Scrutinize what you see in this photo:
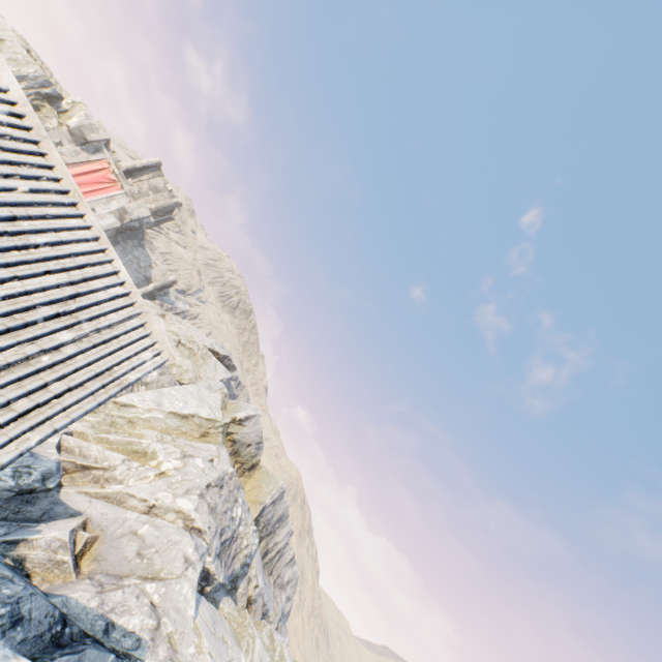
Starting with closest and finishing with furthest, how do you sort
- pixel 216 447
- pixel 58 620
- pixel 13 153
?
pixel 13 153 → pixel 58 620 → pixel 216 447

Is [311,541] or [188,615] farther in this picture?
[311,541]

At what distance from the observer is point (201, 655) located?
444 inches

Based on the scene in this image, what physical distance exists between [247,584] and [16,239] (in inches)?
914

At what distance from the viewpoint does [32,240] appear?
439 centimetres

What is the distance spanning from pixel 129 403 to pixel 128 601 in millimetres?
15927

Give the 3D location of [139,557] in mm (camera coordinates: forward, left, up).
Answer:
(11258, 6526, -7687)

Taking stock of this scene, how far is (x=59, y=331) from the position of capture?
4387 mm

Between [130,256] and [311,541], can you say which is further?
[311,541]

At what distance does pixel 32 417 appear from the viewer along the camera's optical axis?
3844 mm

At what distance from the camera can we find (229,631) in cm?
1558

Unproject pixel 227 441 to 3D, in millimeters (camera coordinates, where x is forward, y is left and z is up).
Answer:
(26422, 8298, -8794)

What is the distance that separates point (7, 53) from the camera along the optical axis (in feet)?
96.1

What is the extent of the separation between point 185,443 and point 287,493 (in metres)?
56.5

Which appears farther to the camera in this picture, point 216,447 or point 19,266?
point 216,447

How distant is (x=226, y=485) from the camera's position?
59.2 feet

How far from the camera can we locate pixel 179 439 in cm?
2253

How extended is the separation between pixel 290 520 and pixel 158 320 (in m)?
22.8

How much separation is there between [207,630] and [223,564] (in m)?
4.77

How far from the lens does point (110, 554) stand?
11000 millimetres

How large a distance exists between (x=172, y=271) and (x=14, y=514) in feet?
218

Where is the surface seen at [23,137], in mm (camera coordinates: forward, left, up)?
(4723, 4391, 2767)

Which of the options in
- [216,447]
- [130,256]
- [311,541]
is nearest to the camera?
[216,447]
